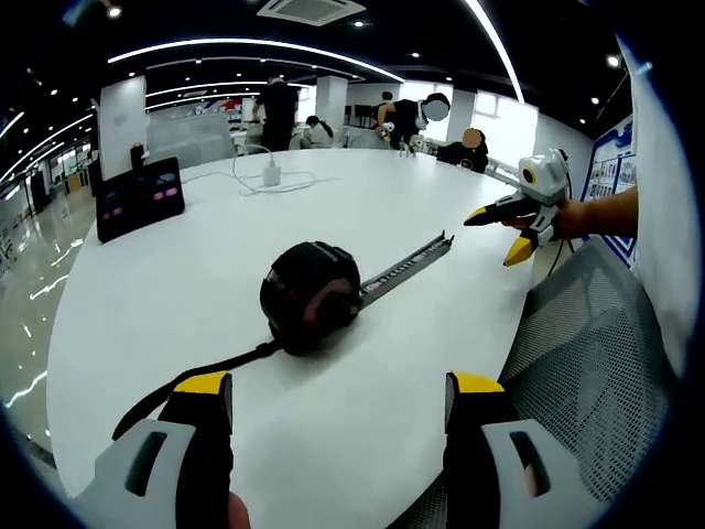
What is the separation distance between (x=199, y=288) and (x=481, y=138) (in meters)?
1.744

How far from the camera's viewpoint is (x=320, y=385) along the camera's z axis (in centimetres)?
17.3

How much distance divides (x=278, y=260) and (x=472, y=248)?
37.8cm

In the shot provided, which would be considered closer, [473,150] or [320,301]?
[320,301]

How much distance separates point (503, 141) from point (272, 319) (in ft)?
19.910

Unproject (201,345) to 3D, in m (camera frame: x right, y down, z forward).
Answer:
(-0.139, 0.074, 0.184)

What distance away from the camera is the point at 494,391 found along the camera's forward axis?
8.0 centimetres

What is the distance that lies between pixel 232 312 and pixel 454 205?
63.7cm

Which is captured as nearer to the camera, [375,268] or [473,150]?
[375,268]

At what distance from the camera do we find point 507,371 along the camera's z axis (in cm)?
19.7

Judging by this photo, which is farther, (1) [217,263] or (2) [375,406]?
(1) [217,263]

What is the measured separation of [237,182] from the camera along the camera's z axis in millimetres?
607

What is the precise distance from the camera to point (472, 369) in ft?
0.630

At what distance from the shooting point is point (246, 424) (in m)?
0.133

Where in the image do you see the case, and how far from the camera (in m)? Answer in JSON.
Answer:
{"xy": [310, 294], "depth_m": 0.158}

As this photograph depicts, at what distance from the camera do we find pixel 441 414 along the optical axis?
0.155 metres

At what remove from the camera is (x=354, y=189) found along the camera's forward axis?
615 mm

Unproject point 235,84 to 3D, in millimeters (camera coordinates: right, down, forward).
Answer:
(-3005, -4962, 4297)
